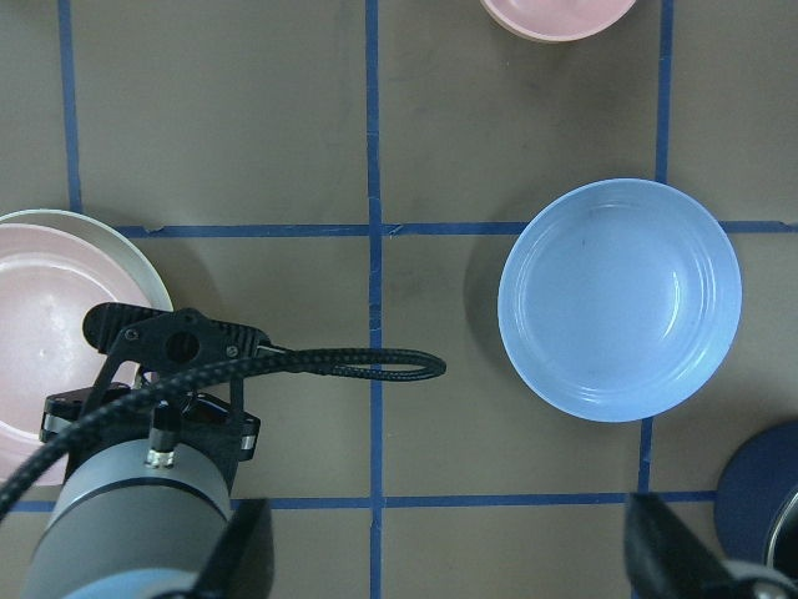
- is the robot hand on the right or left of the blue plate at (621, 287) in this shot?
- left
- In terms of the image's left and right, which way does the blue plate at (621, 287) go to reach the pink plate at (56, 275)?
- left
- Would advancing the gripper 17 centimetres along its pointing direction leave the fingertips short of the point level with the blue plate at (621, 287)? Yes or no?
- yes
